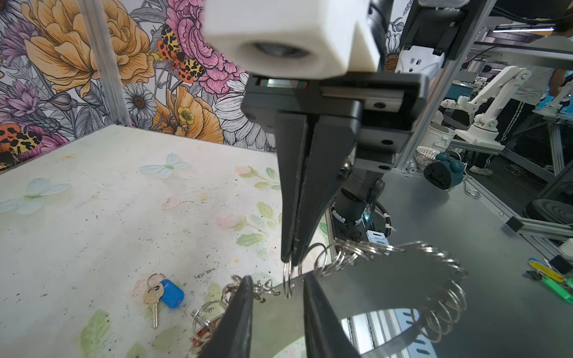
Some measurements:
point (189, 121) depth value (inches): 29
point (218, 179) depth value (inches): 21
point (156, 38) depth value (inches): 24
